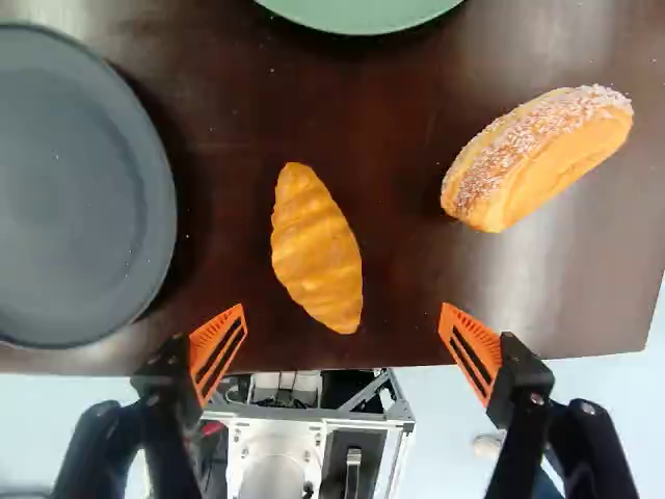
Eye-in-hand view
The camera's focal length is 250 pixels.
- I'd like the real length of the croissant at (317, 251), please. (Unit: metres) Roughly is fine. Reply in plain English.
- Judging from the image, the croissant at (317, 251) is about 0.12 m long.
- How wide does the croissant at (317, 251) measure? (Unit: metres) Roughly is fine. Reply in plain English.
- A gripper closing on the croissant at (317, 251) needs an opening of about 0.06 m.
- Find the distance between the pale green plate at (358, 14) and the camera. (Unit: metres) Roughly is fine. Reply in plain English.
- The pale green plate at (358, 14) is at a depth of 0.18 m.
